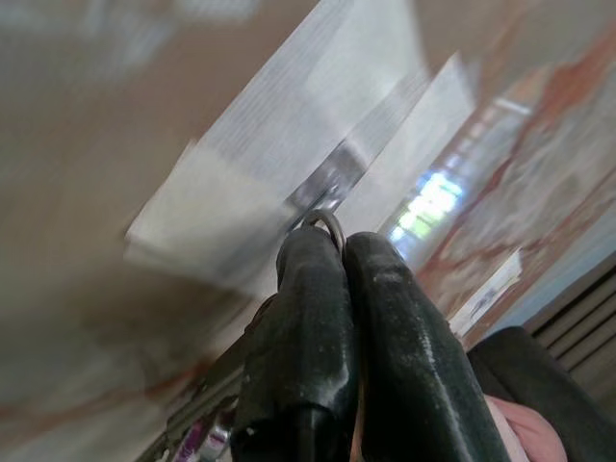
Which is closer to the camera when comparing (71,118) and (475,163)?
(71,118)

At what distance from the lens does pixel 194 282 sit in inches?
4.25

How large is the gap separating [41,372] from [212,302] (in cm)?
4.5

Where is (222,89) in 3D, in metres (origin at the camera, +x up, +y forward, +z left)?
(0.027, 0.079, 0.017)

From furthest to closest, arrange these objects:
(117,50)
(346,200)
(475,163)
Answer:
(475,163), (346,200), (117,50)

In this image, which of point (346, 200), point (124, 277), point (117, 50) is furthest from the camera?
point (346, 200)

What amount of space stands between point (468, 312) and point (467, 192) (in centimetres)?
20.9

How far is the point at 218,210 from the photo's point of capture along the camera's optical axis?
97mm

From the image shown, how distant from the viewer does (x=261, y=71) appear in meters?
0.08

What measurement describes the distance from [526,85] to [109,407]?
196 millimetres

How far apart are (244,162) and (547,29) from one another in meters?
0.13

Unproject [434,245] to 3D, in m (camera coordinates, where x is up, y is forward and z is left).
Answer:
(-0.012, 0.214, -0.071)

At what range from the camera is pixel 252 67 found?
8.0cm

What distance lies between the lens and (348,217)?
0.445 feet

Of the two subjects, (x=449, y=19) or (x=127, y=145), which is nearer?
(x=127, y=145)

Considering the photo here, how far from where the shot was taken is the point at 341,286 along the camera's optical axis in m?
0.07

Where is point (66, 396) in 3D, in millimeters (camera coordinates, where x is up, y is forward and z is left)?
(-47, 108, 66)

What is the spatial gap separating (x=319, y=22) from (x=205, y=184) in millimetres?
43

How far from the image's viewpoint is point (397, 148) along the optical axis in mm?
129

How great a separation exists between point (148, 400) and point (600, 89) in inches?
10.63

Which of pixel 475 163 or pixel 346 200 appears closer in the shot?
pixel 346 200

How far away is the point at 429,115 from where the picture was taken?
5.07 inches

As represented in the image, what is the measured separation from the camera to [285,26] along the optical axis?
0.08 m
